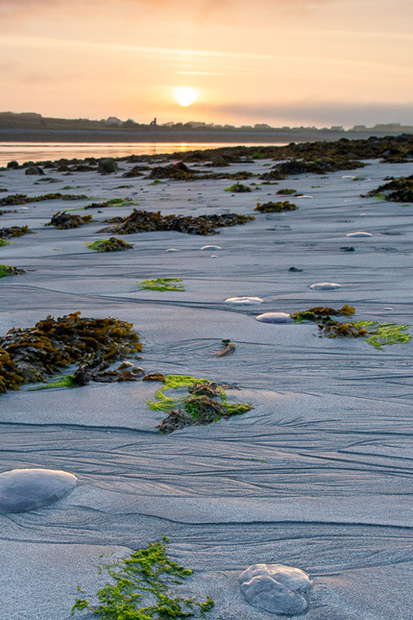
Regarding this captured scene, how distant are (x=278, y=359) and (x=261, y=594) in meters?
2.13

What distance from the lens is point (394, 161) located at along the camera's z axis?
18.5m

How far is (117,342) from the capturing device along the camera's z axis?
13.1 feet

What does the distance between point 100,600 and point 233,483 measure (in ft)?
2.75

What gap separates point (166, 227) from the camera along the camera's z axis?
899 cm

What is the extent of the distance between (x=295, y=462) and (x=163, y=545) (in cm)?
80

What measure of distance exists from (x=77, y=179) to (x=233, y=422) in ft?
56.5

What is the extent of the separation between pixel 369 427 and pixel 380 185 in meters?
11.0

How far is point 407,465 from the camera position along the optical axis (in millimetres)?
2586

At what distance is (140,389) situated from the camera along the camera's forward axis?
3.36 m

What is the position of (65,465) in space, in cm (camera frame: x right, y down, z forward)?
(-59, 65, 255)

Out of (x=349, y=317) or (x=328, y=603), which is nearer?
(x=328, y=603)

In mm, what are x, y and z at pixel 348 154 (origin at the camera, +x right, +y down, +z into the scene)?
(4502, -4922, 21934)

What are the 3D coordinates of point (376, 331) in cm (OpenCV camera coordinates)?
(111, 16, 432)

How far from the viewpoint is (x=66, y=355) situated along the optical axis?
12.2ft

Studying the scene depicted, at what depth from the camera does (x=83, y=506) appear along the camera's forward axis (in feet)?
7.33

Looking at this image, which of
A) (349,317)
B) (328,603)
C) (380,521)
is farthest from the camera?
(349,317)

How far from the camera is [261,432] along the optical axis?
2.87 metres

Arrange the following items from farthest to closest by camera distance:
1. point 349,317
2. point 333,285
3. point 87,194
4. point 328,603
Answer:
point 87,194 → point 333,285 → point 349,317 → point 328,603

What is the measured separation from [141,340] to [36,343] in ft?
2.46

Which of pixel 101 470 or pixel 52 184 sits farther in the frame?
pixel 52 184

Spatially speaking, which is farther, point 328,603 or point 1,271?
point 1,271

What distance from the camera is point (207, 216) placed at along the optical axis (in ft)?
31.6
